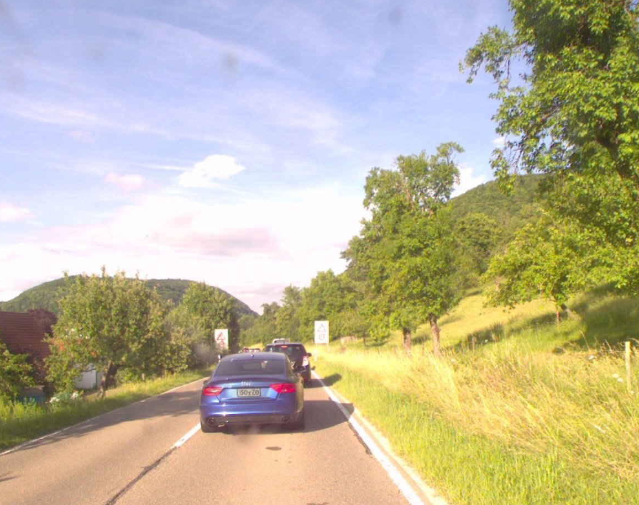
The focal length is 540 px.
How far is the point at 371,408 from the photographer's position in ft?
36.4

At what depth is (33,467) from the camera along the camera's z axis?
6.69 meters

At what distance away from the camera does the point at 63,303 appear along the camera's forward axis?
25.3m

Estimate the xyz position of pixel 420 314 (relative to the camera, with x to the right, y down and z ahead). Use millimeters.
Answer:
(3939, 2449, 21301)

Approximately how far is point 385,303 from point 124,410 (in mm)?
15509

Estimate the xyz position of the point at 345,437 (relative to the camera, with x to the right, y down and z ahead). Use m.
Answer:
(0.39, 2.87, 8.13)

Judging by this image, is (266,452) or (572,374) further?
(572,374)

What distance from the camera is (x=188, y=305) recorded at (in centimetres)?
5658

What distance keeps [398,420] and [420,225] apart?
1337 cm

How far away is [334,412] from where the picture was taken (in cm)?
1134

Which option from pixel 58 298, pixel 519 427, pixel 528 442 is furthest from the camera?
pixel 58 298

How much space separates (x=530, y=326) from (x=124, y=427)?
19.0 m

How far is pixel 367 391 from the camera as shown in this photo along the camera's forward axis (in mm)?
13641

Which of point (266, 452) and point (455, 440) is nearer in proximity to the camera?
point (455, 440)

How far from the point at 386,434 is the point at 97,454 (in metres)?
4.51

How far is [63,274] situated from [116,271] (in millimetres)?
2506

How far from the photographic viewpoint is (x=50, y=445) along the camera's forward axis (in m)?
8.51

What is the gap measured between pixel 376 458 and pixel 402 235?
54.3ft

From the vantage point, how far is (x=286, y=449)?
734cm

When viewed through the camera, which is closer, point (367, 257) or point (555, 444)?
point (555, 444)

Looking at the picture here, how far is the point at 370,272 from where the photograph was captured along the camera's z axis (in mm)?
26108

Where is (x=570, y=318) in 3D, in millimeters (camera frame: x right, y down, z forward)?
(9477, 2552, 20787)

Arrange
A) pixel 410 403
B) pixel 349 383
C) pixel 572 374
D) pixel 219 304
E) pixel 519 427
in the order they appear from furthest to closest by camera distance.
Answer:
1. pixel 219 304
2. pixel 349 383
3. pixel 410 403
4. pixel 572 374
5. pixel 519 427
